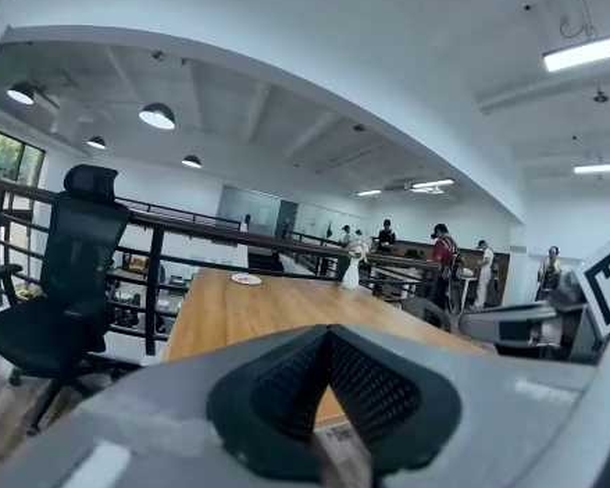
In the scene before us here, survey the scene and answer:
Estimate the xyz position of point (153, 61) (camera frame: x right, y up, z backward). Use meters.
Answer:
(-2.936, 3.272, -2.557)

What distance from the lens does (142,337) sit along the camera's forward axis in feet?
3.907

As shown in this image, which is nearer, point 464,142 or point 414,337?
point 414,337

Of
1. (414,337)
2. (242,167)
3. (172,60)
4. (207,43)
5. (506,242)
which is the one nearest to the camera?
(414,337)

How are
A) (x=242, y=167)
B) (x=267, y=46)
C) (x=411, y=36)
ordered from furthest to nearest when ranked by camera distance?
(x=242, y=167)
(x=411, y=36)
(x=267, y=46)

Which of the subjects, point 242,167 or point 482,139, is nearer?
point 482,139

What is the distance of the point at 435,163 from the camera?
6.518ft

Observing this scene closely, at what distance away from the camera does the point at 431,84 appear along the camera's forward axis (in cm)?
171.6

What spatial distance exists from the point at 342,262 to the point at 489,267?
4.941m

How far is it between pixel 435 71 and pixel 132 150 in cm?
705.2

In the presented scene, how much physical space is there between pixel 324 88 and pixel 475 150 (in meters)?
2.383

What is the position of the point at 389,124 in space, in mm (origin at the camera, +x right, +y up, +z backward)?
(733, 1028, -1533)

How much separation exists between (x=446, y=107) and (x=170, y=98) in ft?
18.304

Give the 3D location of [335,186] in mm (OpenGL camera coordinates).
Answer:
(932, 1739, -6146)

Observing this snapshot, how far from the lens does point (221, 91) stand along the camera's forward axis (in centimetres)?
354.3

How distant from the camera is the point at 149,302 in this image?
1.121 m

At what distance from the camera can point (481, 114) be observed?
215.1 centimetres

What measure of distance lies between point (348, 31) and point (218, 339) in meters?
2.365

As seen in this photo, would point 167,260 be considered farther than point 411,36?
No

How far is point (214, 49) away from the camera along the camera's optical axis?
990mm

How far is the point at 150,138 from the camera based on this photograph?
4.660m

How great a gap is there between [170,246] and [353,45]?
6.381 metres

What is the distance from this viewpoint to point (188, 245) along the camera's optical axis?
579.3cm
